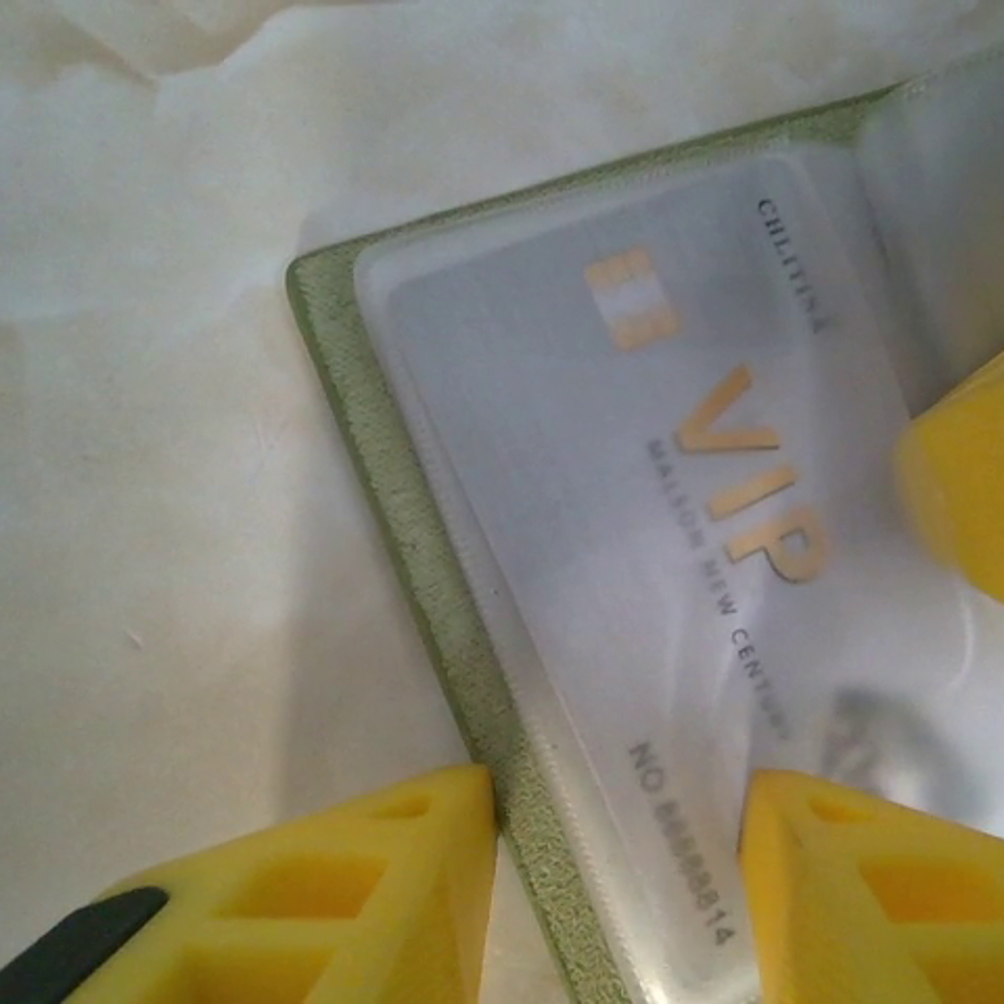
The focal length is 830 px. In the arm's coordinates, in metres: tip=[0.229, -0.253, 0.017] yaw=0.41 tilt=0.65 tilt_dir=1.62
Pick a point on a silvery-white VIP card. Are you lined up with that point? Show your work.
Silvery-white VIP card: pixel (672, 482)
Going straight down, the gripper lands at: (618, 806)
Error right in the image: about 0.004 m
Error up in the image: about 0.037 m
Image right, in the arm's axes = (cos(yaw), sin(yaw)) = (cos(0.41), sin(0.41)) = (0.917, 0.399)
Image up, in the arm's axes = (-sin(yaw), cos(yaw)) = (-0.399, 0.917)
Move = error right * image right + error up * image up = 0.004 * (0.917, 0.399) + 0.037 * (-0.399, 0.917) = (-0.011, 0.036) m
Target = tip + move = (0.229, -0.253) + (-0.011, 0.036) = (0.218, -0.217) m
Length of the move = sqrt((-0.011)^2 + 0.036^2) = 0.038 m
Lined up (within 0.02 m)? 0.038 >= 0.02, so no
